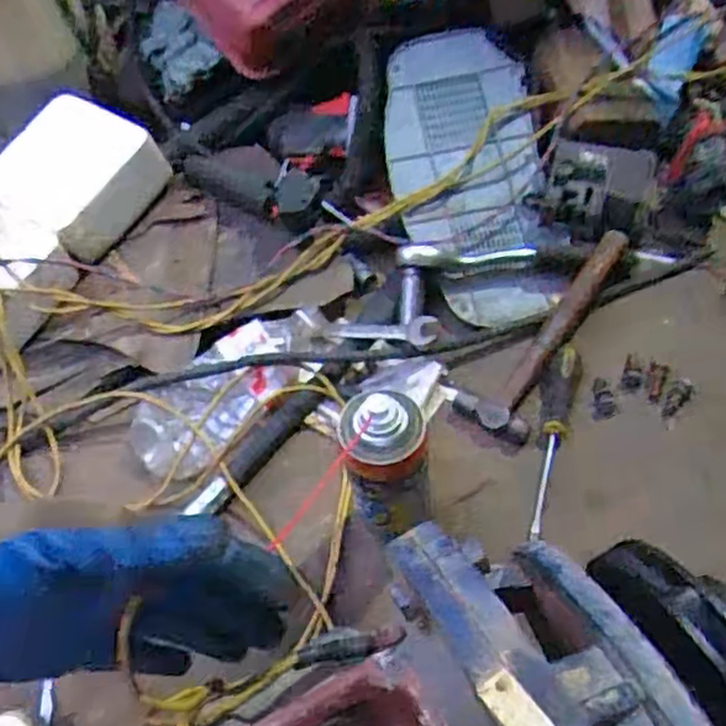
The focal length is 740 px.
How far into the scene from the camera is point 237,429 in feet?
2.342

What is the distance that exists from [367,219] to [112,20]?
1.903 feet

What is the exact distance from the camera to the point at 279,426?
2.360 ft

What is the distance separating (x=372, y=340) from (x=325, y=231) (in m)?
0.135

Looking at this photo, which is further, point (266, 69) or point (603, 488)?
point (266, 69)

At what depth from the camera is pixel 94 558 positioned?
289mm

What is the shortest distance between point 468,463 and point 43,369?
447mm

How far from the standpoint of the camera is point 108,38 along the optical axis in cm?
97.7

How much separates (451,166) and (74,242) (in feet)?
1.320

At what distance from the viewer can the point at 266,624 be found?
38.1 cm

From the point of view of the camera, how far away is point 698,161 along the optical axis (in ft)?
2.414

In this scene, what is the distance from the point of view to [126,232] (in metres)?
0.826

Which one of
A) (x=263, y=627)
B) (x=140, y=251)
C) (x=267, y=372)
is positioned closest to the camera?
(x=263, y=627)

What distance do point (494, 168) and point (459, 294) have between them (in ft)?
0.474

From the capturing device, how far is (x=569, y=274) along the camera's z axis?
2.468 ft

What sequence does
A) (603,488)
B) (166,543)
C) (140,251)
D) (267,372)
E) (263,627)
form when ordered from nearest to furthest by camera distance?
(166,543) → (263,627) → (603,488) → (267,372) → (140,251)

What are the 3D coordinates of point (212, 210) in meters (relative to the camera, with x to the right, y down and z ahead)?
(-0.167, -0.170, 0.824)

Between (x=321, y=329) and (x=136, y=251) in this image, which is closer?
(x=321, y=329)

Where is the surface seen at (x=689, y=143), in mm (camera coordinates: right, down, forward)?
(328, -220, 744)

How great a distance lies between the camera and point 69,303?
0.730 meters

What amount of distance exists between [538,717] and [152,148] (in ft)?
2.189

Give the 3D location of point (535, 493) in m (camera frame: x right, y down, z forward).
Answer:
(0.149, 0.112, 0.638)

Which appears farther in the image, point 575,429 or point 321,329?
point 321,329
